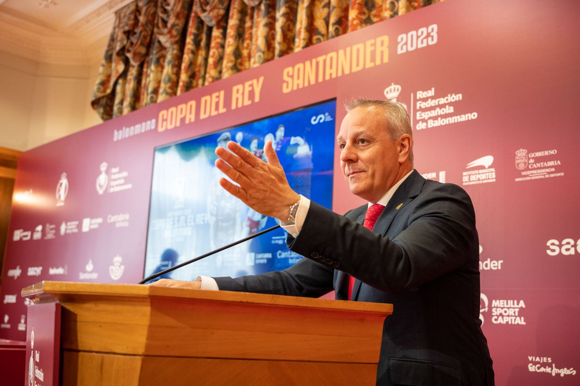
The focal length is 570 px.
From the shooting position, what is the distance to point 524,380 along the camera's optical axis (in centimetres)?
231

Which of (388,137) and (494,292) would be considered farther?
(494,292)

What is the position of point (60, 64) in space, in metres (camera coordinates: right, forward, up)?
(-2.95, 7.32, 1.66)

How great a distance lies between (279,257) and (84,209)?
2738 millimetres

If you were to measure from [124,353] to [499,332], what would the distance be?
185cm

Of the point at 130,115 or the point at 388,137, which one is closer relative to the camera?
the point at 388,137

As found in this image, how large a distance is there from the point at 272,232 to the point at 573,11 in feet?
6.82

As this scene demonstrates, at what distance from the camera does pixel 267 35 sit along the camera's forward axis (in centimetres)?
466

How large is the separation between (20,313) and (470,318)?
17.9 feet

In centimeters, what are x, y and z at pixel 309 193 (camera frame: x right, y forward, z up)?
(12, 345, 0)

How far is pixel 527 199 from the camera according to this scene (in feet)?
7.95

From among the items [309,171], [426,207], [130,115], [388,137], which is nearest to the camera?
[426,207]

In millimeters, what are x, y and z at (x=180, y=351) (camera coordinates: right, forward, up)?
(-205, 1064, -297)

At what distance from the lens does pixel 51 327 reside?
1.19m

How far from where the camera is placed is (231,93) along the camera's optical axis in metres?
4.24

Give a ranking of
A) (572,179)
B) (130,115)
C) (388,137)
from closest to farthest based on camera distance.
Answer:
(388,137) < (572,179) < (130,115)

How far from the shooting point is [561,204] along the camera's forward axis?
91.0 inches

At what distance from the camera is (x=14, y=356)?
2387 millimetres

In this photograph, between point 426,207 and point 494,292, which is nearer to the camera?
point 426,207

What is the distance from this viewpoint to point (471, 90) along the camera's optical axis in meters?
2.74

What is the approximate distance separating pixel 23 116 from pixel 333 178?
529 centimetres

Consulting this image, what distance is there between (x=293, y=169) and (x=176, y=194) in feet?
4.23

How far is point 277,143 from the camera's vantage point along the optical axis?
12.3 ft
